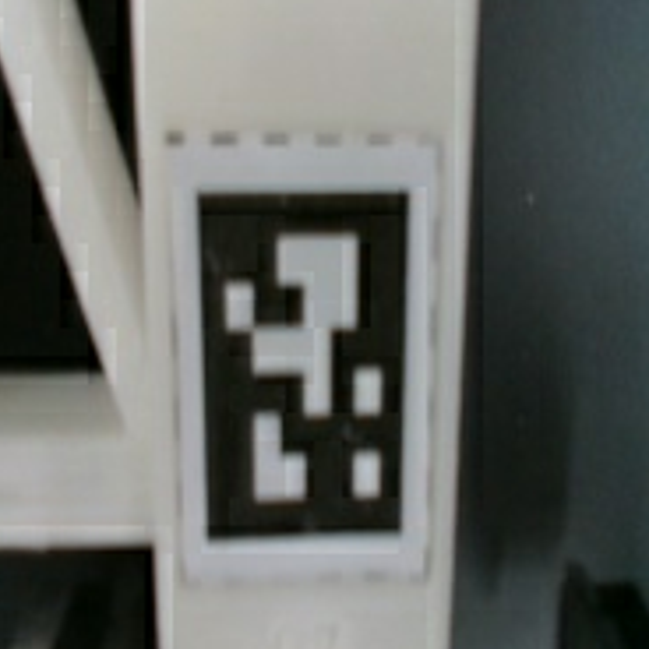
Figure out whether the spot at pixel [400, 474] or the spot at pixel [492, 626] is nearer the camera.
The spot at pixel [400, 474] is closer.
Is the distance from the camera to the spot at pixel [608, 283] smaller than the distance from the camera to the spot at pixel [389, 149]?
no
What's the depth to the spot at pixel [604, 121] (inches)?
About 3.2 in from the camera.
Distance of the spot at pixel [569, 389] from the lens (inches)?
3.5 in.
